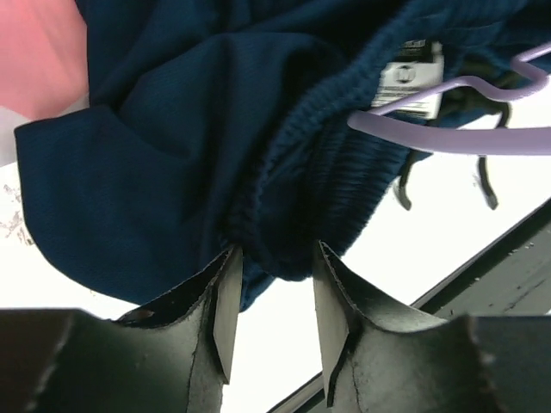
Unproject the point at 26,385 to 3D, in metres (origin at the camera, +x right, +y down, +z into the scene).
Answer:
(-0.023, 0.016, 0.030)

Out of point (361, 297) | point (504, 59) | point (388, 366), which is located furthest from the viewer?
point (504, 59)

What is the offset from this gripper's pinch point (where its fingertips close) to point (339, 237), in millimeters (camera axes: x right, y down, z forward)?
(32, -3, 27)

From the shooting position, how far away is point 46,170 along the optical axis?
130 mm

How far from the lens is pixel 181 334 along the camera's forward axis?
0.06 metres

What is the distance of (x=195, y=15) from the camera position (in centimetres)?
12.6

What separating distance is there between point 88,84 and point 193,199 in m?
0.07

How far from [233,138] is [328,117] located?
0.157ft

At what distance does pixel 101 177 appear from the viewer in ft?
0.46

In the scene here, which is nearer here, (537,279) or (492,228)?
(492,228)

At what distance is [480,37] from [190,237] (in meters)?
0.17

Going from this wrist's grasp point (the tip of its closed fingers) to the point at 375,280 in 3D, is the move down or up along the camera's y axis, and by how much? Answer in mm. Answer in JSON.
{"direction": "down", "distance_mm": 39}

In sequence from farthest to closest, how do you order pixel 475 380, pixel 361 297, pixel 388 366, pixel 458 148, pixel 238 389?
pixel 238 389, pixel 458 148, pixel 361 297, pixel 388 366, pixel 475 380

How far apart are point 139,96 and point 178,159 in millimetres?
30

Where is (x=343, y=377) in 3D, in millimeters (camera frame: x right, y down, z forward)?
(15, 40, 78)

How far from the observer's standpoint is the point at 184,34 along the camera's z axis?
0.13 metres

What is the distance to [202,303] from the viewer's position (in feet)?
0.27

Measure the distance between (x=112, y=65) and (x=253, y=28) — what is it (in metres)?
0.06

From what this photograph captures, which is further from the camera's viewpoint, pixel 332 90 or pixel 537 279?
pixel 537 279

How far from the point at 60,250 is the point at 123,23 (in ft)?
0.32

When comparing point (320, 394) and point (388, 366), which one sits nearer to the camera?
point (388, 366)

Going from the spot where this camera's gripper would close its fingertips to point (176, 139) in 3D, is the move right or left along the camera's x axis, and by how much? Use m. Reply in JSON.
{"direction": "left", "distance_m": 0.043}

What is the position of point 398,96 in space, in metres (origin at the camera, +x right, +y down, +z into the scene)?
(0.059, -0.056, 0.168)

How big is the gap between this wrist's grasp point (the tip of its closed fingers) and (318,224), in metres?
0.04

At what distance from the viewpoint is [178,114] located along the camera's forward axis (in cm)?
14.0

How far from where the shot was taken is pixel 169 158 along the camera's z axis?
0.14 metres

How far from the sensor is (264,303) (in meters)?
0.24
